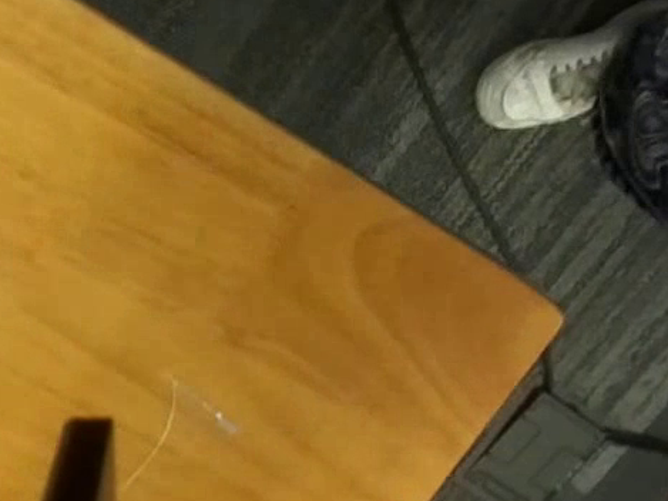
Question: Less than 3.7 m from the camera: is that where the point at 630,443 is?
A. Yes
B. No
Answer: A. Yes

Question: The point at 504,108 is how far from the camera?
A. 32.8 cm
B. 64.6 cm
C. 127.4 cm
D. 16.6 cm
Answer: C. 127.4 cm

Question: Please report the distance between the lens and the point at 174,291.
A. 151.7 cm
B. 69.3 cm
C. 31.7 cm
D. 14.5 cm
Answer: C. 31.7 cm

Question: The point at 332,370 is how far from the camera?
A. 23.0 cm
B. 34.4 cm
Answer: B. 34.4 cm

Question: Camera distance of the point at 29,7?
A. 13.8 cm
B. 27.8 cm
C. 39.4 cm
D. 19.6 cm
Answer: B. 27.8 cm

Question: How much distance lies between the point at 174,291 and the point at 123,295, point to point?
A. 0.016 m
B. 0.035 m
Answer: A. 0.016 m

